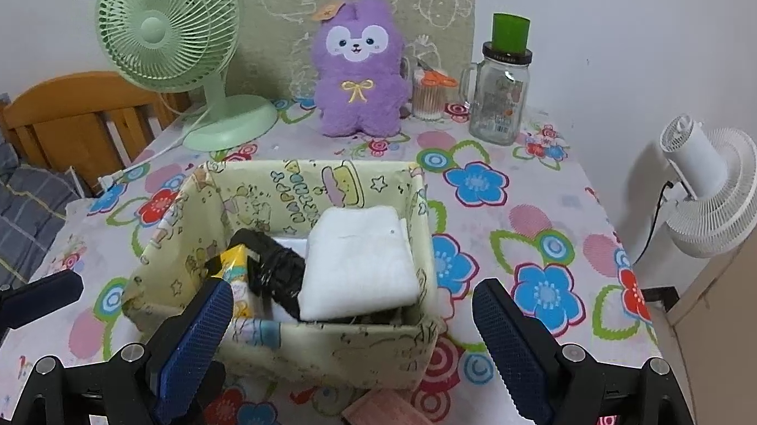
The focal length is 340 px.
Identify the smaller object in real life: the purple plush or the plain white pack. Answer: the plain white pack
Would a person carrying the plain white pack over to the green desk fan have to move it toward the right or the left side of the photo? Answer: left
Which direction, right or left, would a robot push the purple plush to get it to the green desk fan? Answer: left
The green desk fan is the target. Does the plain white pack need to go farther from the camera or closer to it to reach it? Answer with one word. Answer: farther
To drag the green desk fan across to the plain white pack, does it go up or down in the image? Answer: down
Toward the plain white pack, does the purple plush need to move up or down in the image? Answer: down
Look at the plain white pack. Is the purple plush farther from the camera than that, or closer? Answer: farther
